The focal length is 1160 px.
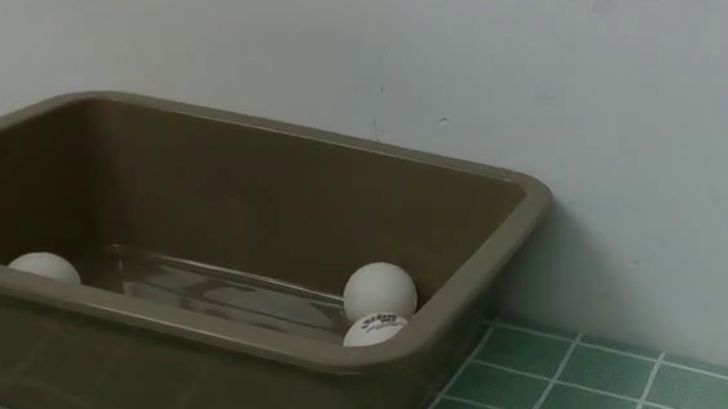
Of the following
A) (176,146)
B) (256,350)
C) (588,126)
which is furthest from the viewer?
(176,146)

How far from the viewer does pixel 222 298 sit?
2.233ft

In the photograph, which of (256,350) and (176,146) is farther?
(176,146)

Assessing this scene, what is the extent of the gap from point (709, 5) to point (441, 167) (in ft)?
0.548

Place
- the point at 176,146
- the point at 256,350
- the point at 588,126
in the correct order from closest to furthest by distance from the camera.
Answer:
the point at 256,350 < the point at 588,126 < the point at 176,146

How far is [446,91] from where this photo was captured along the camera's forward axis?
25.12 inches

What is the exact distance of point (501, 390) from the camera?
593mm

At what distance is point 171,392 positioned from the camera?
1.682ft

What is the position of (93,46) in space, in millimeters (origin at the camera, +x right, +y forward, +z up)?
(-159, 732, 93)

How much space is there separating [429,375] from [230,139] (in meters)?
0.210

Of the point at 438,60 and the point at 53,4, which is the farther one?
the point at 53,4

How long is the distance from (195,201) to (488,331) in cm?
19.6

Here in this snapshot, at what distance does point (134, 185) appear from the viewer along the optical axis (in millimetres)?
734

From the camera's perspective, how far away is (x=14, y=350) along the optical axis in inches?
21.42

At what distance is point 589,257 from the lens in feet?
2.082

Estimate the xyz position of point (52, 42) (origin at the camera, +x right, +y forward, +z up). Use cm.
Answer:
(-18.6, 74.4, 9.7)

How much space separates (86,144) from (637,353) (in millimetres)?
349

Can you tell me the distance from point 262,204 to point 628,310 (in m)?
0.223

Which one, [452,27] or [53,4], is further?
[53,4]

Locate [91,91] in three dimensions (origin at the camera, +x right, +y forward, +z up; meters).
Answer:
(-0.160, 0.729, 0.066)

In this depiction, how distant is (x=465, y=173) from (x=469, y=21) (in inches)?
3.18

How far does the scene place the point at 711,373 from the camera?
0.611 meters

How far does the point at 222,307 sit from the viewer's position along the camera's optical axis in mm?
671
